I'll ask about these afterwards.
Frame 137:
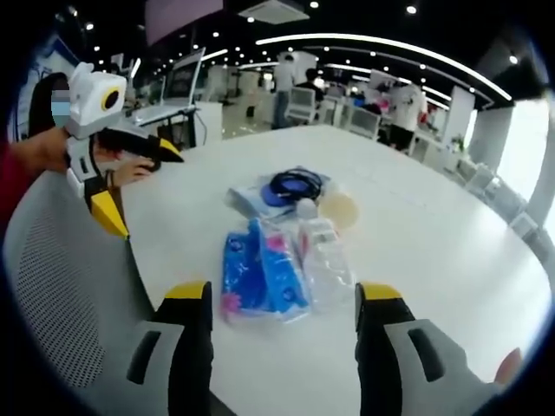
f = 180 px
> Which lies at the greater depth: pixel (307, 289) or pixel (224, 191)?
pixel (224, 191)
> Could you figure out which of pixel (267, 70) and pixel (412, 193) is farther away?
pixel (267, 70)
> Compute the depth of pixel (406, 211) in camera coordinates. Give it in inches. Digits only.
15.3
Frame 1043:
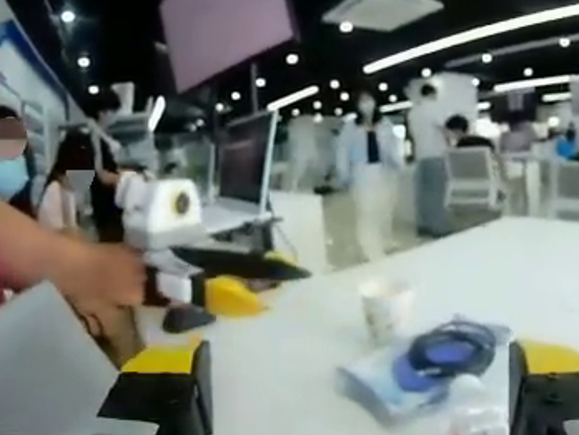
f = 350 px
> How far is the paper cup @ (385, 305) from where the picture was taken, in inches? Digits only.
17.1
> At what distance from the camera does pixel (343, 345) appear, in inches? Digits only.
18.6
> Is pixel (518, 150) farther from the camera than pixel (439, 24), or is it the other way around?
pixel (439, 24)
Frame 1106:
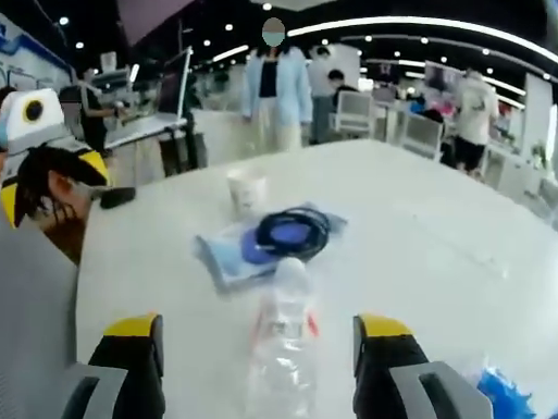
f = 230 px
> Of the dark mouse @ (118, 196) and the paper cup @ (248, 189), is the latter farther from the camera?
no
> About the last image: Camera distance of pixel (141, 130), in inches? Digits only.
23.6
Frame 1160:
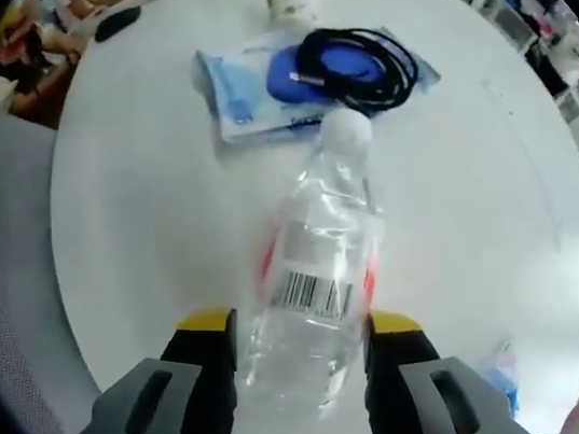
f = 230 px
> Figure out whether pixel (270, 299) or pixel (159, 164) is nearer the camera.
pixel (270, 299)
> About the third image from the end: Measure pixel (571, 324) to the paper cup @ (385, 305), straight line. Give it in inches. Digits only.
11.2
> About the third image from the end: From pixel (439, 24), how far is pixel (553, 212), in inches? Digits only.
119.5
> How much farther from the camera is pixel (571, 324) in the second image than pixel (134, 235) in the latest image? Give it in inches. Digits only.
9.2
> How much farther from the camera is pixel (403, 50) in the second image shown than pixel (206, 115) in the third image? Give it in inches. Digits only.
103.9
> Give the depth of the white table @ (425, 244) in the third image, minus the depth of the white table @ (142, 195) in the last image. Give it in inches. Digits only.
7.7
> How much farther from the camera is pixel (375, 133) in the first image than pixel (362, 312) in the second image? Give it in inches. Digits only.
61.2
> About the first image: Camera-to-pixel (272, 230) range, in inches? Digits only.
11.7
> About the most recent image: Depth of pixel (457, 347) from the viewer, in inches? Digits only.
4.9
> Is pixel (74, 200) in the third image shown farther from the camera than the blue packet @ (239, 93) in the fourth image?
yes
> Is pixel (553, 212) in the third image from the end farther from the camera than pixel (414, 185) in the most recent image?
yes
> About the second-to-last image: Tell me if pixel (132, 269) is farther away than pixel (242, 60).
no
